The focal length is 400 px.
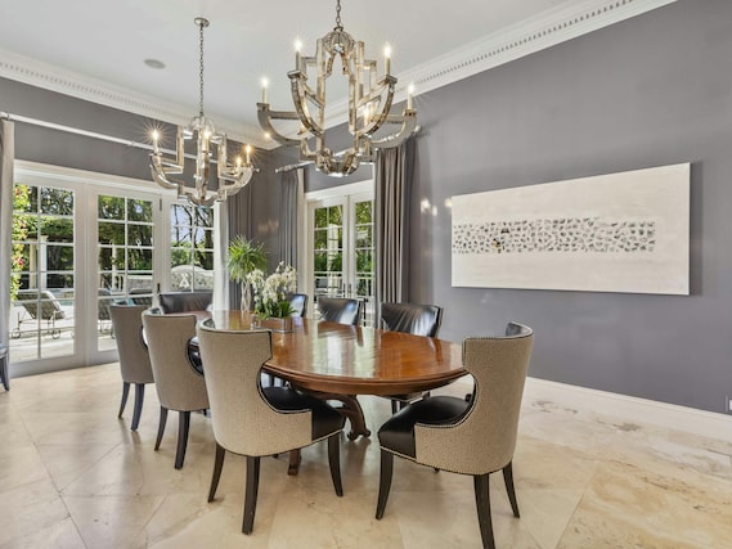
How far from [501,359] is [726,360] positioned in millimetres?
2350

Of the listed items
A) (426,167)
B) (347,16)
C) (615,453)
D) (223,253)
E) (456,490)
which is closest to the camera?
(456,490)

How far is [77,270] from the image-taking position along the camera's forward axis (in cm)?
457

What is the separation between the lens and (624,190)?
325 centimetres

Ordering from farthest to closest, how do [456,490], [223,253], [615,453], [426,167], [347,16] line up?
1. [223,253]
2. [426,167]
3. [347,16]
4. [615,453]
5. [456,490]

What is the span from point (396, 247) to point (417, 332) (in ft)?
5.19

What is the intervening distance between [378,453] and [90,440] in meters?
2.01

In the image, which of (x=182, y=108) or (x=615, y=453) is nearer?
(x=615, y=453)

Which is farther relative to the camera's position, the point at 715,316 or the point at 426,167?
the point at 426,167

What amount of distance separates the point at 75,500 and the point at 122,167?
161 inches

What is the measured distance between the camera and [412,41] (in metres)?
3.83

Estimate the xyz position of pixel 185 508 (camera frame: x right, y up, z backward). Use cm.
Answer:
(-91, -118, -198)

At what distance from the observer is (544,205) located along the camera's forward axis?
11.9ft

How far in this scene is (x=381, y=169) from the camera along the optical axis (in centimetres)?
466

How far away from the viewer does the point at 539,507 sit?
2083 millimetres

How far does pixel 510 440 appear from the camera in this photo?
1.82 m

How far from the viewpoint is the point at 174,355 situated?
7.96 ft

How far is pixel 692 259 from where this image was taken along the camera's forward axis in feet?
9.89

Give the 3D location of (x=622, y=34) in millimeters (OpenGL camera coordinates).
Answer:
(2027, 1914, -3283)

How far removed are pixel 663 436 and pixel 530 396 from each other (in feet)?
3.29

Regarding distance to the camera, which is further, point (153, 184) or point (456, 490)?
point (153, 184)

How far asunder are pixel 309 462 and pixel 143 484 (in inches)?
37.3

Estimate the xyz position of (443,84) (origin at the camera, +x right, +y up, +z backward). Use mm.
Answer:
(805, 2010, -4271)
